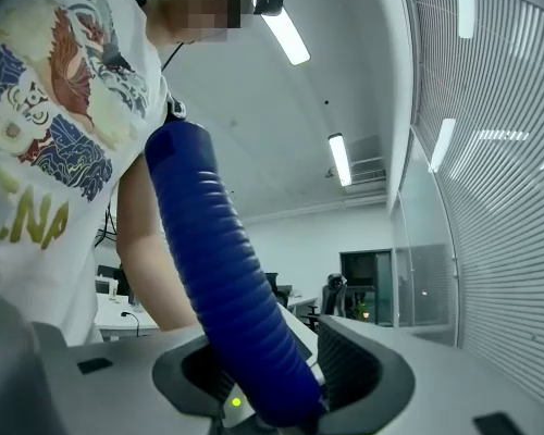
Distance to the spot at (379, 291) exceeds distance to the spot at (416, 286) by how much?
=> 1.47 m
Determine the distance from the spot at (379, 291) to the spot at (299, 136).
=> 3.72 m
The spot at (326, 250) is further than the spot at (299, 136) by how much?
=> 0.74 m
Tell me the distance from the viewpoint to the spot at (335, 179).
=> 4.02 m
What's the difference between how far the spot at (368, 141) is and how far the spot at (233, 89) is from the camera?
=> 0.57 m
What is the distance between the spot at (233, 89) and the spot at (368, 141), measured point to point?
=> 2.56 m
